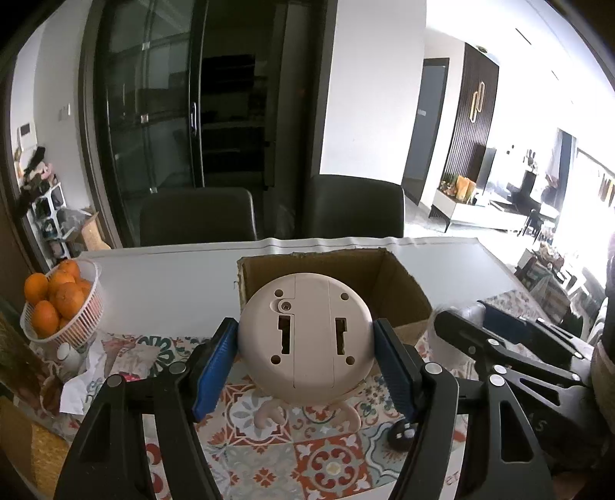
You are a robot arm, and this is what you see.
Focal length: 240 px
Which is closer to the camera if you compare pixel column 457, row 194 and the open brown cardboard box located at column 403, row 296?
The open brown cardboard box located at column 403, row 296.
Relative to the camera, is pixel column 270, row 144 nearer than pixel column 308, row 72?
Nope.
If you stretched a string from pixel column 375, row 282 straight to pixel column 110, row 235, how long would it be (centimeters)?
179.4 cm.
